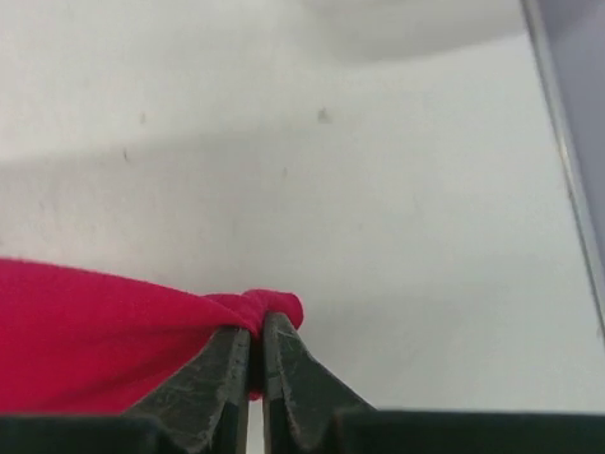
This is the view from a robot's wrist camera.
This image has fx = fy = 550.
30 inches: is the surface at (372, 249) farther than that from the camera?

No.

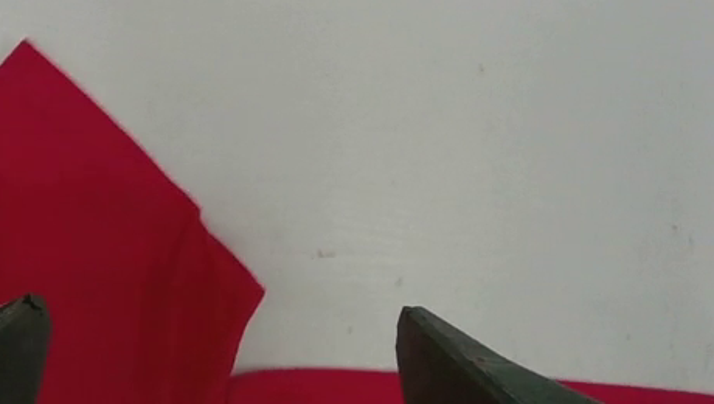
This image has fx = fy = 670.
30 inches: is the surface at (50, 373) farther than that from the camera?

No.

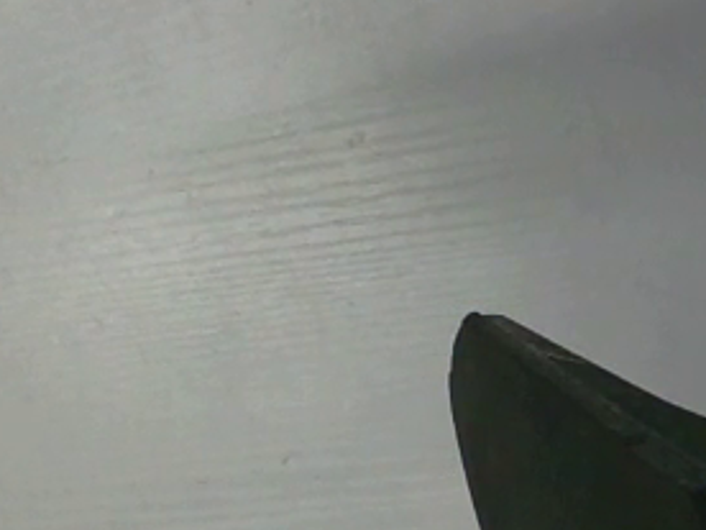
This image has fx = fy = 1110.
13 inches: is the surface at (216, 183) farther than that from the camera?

No.

